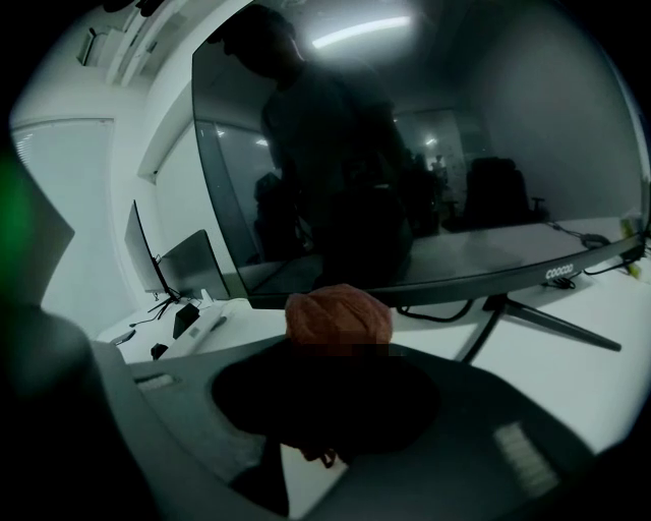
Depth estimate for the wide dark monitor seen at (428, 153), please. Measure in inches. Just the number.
2.6
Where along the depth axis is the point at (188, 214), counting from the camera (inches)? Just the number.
27.6
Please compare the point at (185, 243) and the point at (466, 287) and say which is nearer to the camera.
point at (466, 287)
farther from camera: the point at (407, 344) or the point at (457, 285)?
point at (407, 344)
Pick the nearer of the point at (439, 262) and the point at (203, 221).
point at (439, 262)
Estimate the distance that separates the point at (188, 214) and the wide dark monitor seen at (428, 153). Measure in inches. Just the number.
42.9
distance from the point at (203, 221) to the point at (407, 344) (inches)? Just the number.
37.0
